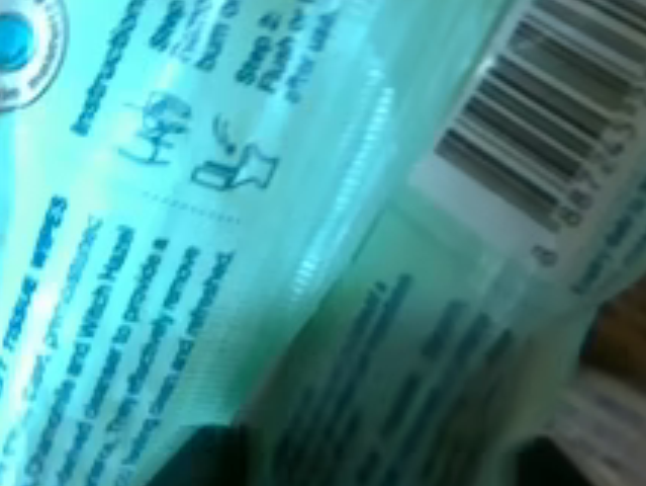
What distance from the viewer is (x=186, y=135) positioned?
84 mm

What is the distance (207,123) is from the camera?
0.084 m

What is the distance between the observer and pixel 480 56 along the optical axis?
80 mm

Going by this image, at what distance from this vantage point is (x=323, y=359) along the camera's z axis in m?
0.092

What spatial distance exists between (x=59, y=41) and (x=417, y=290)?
0.123 feet

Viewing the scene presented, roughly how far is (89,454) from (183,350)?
14mm

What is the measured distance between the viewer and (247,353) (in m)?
0.092

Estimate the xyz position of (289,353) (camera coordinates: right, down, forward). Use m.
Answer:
(-0.003, 0.010, 0.092)

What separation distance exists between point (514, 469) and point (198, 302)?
35mm

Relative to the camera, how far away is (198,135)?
84mm

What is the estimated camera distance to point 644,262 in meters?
0.088

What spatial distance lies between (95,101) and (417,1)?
0.094 ft

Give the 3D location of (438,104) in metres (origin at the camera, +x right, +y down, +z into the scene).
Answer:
(0.010, -0.012, 0.082)

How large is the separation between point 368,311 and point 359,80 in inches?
0.83

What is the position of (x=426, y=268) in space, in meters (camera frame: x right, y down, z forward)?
(0.009, 0.002, 0.087)

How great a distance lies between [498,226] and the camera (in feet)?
0.279

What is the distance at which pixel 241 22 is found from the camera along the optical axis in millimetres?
81
